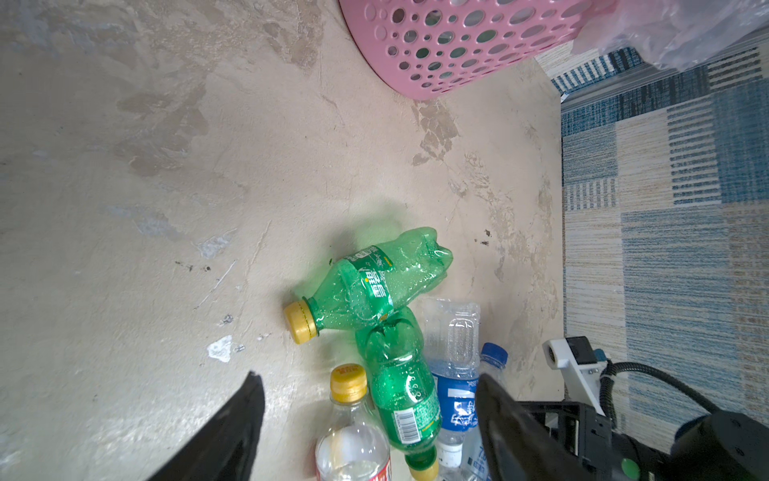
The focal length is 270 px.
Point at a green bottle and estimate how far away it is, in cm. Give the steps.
Position in the image: (391, 343)
Edges: (376, 406), (435, 388)
Size in pixels = sqrt((435 - 376)^2 + (406 - 388)^2) = 62 px
Physical size ≈ 5.5 cm
Depth = focal length * physical size / size in pixels = 270 * 5.5 / 62 = 24.0 cm
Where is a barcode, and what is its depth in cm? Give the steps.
Position in the image: (409, 436)
Edges: (403, 410), (411, 443)
Size in pixels = sqrt((411 - 403)^2 + (443 - 410)^2) = 34 px
Physical size ≈ 2.9 cm
Depth = focal length * physical size / size in pixels = 270 * 2.9 / 34 = 23.0 cm
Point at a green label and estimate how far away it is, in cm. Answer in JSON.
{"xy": [369, 261], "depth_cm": 22.5}
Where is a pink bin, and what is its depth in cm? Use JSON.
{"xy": [431, 45], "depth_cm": 24.2}
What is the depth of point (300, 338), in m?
0.205
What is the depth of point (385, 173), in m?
0.303
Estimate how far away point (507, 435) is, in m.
0.075
